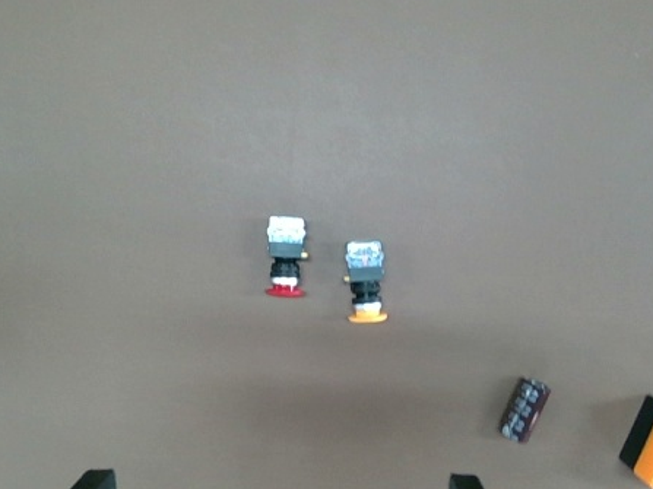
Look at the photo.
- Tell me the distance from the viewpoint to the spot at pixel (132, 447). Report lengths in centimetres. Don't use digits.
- fifty-nine centimetres
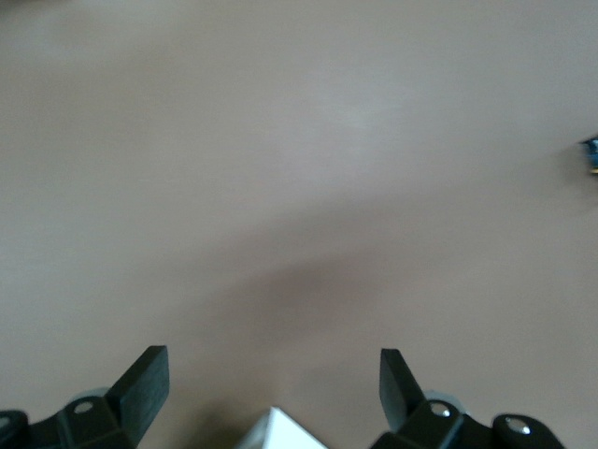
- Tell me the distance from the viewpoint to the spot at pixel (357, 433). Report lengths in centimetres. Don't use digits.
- forty-eight centimetres
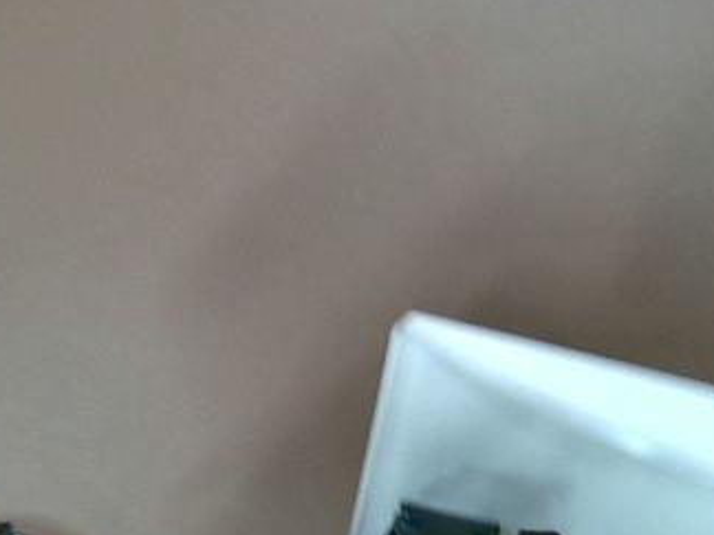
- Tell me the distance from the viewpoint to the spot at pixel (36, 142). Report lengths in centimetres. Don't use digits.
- forty-three centimetres
